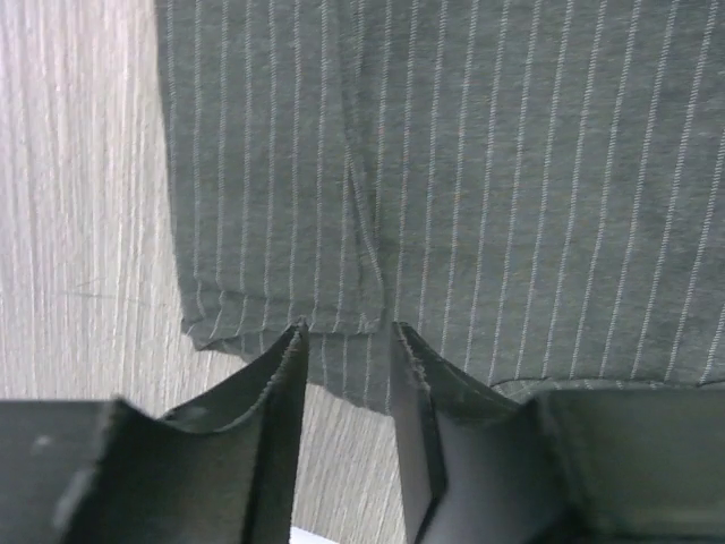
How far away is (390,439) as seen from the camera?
9.41 inches

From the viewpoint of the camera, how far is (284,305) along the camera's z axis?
22.3 cm

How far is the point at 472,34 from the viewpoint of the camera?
173 mm

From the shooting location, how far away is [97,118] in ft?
0.733

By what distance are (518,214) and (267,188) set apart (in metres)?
0.113

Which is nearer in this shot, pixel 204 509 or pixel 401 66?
pixel 204 509

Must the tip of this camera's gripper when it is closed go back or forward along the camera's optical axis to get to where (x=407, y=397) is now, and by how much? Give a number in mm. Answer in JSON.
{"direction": "back", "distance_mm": 47}

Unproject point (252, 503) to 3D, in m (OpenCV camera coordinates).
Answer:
(-0.016, 0.034, 0.065)

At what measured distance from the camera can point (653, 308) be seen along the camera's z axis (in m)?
0.183

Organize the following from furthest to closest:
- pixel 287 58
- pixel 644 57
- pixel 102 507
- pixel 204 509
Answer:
1. pixel 287 58
2. pixel 644 57
3. pixel 204 509
4. pixel 102 507

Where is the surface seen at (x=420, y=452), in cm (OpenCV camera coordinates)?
(1.1, 3.4, 8.4)

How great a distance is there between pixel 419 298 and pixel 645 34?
13.3cm

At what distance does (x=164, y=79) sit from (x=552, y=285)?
0.201 meters

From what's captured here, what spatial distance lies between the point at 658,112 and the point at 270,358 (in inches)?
6.58

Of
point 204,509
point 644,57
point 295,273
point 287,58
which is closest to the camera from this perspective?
point 204,509

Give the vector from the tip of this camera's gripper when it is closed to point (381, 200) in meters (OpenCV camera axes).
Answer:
(0.011, -0.051, 0.050)

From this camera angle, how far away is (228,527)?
2.43 inches

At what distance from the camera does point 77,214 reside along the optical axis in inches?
9.58

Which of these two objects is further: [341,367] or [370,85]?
[341,367]

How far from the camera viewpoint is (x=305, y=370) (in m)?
0.132

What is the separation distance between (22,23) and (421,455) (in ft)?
0.905

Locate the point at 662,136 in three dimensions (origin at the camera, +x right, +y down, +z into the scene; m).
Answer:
(0.114, -0.052, 0.167)

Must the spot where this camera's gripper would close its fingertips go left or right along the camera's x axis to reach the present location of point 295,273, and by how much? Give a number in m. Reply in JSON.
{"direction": "left", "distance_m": 0.030}

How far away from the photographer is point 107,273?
0.820 ft

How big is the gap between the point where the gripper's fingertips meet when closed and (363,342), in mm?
72

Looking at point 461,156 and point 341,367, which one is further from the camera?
point 341,367

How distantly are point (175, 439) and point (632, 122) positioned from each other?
0.190 metres
